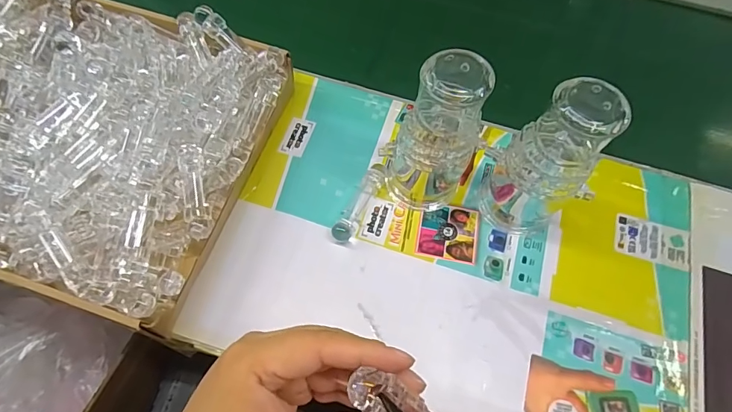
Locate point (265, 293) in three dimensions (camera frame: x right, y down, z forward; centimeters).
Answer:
(-9.9, 8.6, 43.1)

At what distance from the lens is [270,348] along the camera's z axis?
201mm

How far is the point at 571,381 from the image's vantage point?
40.4cm

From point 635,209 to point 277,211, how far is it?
1.261 feet

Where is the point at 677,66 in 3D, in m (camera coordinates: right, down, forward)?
(0.517, -0.231, 0.736)

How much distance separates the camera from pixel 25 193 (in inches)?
15.08

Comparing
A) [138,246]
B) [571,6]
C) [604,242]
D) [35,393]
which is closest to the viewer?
[138,246]

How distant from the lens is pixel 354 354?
0.659 ft

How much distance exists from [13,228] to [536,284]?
485mm

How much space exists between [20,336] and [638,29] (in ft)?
3.35

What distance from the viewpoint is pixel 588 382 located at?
40.5 centimetres

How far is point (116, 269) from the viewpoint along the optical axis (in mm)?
368

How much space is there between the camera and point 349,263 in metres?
0.44

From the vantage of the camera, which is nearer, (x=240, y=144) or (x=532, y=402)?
(x=532, y=402)

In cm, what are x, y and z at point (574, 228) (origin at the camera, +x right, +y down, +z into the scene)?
(22.2, 2.3, 47.3)

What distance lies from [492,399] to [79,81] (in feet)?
1.58

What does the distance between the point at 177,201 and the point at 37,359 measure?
0.39 meters

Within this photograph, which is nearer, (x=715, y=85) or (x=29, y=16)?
(x=29, y=16)

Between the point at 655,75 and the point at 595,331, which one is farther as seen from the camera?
the point at 655,75

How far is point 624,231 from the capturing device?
470 mm

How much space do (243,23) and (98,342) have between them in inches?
19.90

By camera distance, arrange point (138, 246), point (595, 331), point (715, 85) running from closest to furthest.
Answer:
point (138, 246) → point (595, 331) → point (715, 85)

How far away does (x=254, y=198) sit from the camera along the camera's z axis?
0.47m
